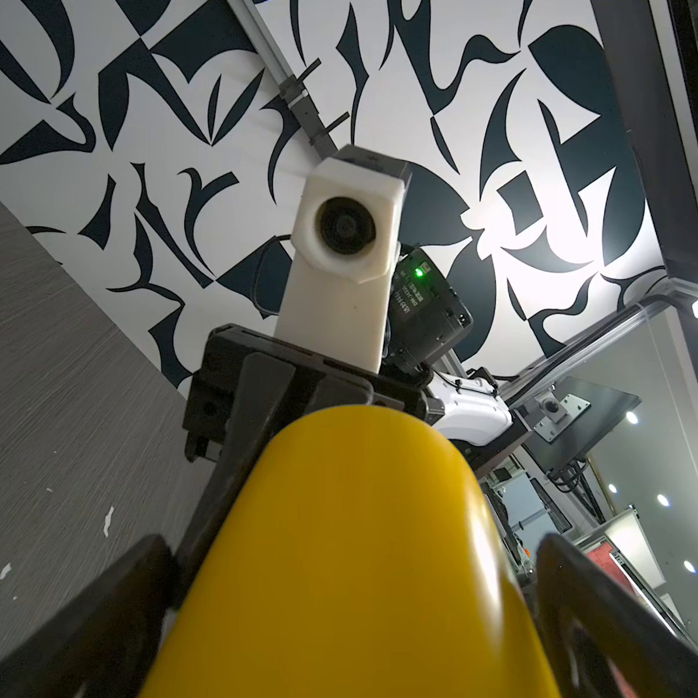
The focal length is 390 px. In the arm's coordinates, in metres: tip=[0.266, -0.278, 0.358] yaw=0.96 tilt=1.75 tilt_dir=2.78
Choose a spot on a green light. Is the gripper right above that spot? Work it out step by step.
Green light: at (419, 271)
Where the gripper would land: left of the image
Offset right in the image ~ -0.025 m, after correcting for the viewing angle (in raw pixels, the point is right of the landing spot)
Offset up in the image ~ 0.149 m
Image right, in the arm's axes = (cos(yaw), sin(yaw)) = (cos(0.96), sin(0.96)) = (0.574, 0.819)
Image up, in the arm's axes = (-sin(yaw), cos(yaw)) = (-0.819, 0.574)
Move = offset right * image right + offset up * image up = -0.025 * (0.574, 0.819) + 0.149 * (-0.819, 0.574) = (-0.136, 0.065) m
Target = tip + move = (0.266, -0.278) + (-0.136, 0.065) = (0.130, -0.213) m
Distance to move = sqrt((-0.136)**2 + 0.065**2) = 0.151 m
Lined up (within 0.02 m)? 0.151 >= 0.02, so no
